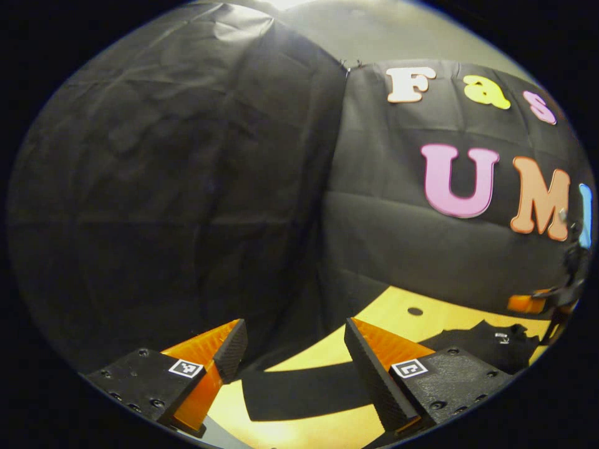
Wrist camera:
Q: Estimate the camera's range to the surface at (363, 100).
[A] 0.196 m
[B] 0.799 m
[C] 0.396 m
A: [B]
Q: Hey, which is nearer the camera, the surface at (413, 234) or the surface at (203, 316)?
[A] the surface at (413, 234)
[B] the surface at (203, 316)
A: [B]
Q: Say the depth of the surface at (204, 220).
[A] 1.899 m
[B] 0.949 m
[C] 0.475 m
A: [C]
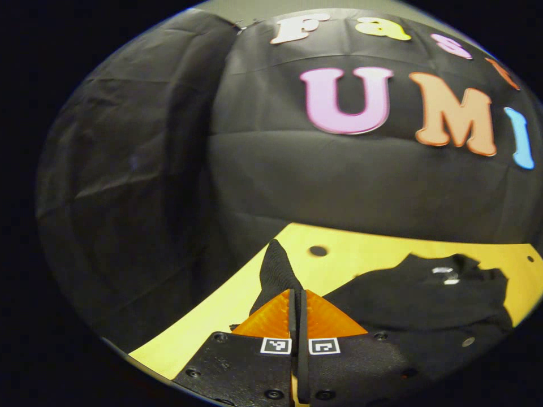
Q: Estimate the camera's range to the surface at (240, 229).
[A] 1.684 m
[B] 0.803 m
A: [B]
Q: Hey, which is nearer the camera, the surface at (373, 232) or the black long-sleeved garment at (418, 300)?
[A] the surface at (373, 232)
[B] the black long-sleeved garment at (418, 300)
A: [B]
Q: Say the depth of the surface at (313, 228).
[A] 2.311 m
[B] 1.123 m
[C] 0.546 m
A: [C]
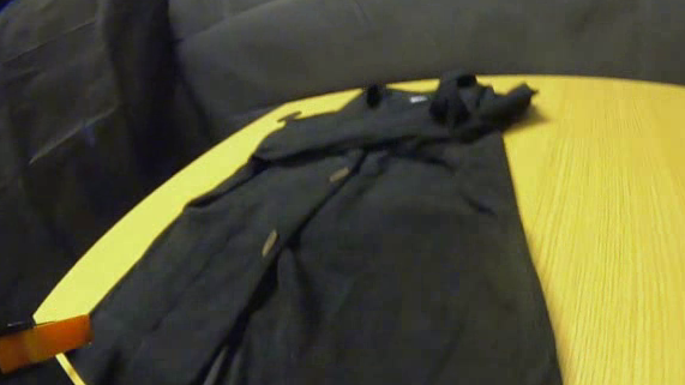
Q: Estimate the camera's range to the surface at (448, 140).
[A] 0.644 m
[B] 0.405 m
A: [B]
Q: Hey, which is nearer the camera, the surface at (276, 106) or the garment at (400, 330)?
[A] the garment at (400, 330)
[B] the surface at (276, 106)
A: [A]
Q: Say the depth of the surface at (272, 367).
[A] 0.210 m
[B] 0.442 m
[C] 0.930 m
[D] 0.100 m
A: [A]
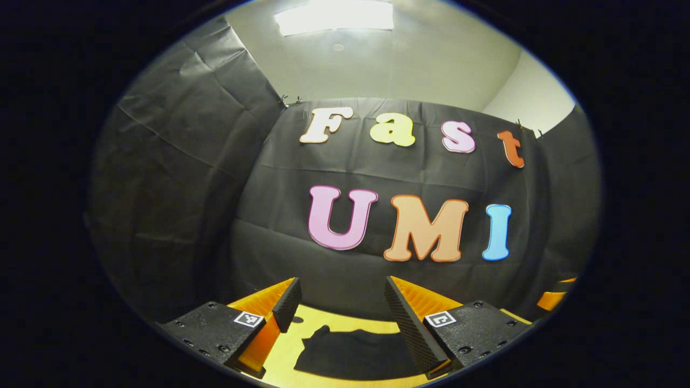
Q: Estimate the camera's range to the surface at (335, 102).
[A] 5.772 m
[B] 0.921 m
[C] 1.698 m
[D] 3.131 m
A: [B]
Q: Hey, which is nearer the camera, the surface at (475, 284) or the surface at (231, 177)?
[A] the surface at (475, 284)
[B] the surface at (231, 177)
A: [A]
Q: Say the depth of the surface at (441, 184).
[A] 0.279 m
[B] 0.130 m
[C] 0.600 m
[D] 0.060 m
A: [C]
